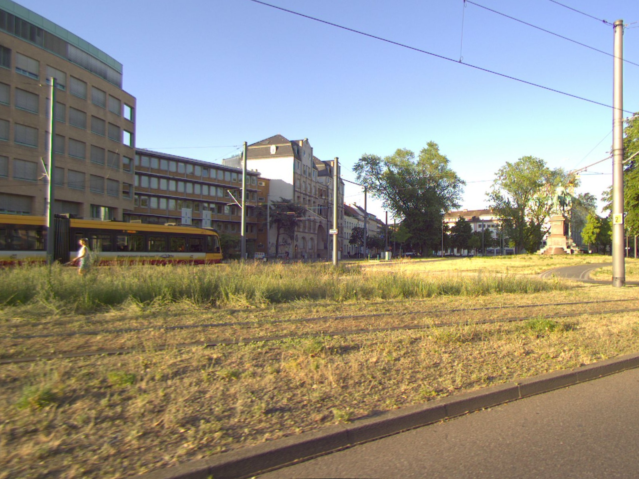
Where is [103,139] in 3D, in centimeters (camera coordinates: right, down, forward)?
(-2759, -1237, 5191)

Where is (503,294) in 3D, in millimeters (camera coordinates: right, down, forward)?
(5768, 1658, 12037)

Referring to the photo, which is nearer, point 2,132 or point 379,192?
point 2,132

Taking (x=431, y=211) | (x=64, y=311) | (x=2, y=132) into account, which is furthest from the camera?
(x=431, y=211)

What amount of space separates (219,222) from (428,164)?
39819mm

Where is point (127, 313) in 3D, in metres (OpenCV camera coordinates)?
(-3.68, 1.37, 7.77)

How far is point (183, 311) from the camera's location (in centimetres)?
822

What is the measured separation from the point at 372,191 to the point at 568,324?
6616cm

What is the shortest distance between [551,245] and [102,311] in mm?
62636

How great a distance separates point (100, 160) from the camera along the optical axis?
51611mm

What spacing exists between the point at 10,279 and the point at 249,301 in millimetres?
4912

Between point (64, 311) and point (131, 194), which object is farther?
point (131, 194)

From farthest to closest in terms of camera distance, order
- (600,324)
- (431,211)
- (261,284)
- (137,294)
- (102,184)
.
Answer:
(431,211) > (102,184) > (261,284) > (137,294) > (600,324)

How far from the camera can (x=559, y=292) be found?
12845 mm

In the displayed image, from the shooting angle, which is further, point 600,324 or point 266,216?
point 266,216

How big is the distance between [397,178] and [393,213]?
683 cm

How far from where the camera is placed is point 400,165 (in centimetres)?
6925

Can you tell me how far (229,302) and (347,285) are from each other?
3.60 meters

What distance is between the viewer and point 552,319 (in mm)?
7447

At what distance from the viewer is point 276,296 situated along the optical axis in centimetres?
1010

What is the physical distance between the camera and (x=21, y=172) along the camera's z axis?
42.6m

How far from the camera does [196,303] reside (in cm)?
903

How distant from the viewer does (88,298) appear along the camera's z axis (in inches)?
332
